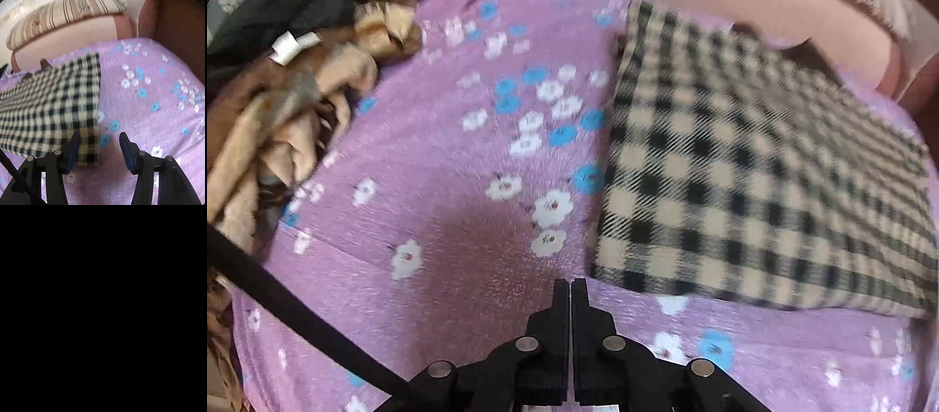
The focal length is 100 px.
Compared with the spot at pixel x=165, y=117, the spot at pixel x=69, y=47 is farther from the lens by 11.1 in.
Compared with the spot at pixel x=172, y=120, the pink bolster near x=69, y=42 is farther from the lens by 10.6 in.
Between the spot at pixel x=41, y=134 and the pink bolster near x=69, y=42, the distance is 18.4 in.
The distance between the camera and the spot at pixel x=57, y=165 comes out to 2.2 in.
